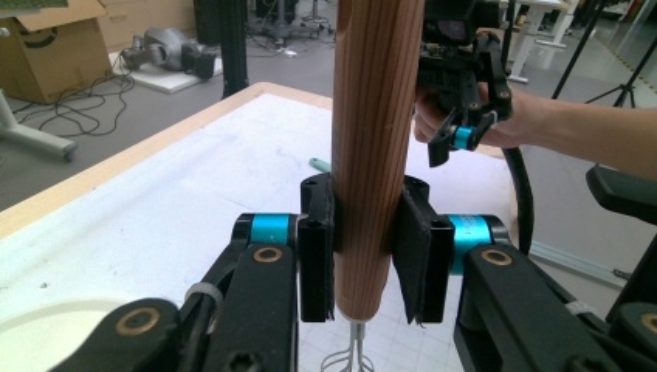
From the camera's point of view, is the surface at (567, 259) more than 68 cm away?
Yes.
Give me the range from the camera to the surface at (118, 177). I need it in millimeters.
451 mm.
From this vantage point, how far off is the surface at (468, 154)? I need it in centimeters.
59.7 cm.
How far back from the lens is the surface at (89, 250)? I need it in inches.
13.8 in.
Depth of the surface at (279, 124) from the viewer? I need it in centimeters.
61.6 cm.
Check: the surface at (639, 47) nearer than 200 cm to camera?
No.
